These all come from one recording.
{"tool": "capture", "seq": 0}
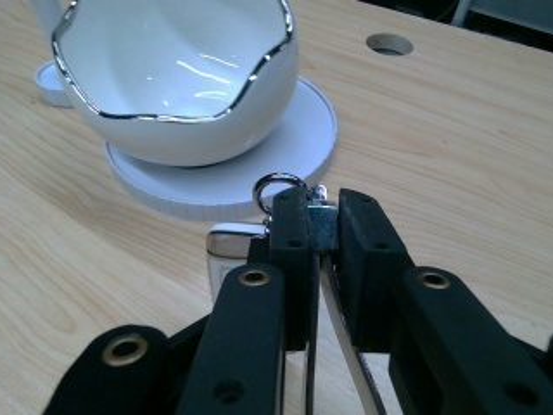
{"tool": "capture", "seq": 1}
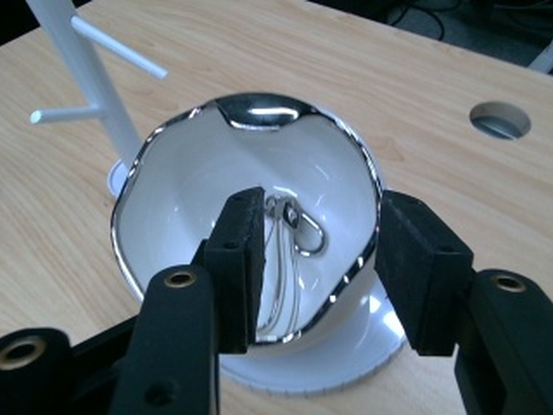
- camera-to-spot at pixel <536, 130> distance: 30.5 cm.
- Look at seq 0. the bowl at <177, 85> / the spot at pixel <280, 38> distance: 8.3 cm.
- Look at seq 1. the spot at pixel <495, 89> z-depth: 34.1 cm.
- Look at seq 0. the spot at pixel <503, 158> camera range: 28.0 cm.
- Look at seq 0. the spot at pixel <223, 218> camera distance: 23.5 cm.
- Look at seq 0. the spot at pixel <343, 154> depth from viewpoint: 27.9 cm.
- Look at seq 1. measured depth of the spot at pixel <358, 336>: 21.1 cm.
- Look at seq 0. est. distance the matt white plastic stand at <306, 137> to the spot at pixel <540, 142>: 19.2 cm.
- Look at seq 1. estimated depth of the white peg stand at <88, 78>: 22.7 cm.
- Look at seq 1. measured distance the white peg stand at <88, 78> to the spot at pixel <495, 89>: 33.7 cm.
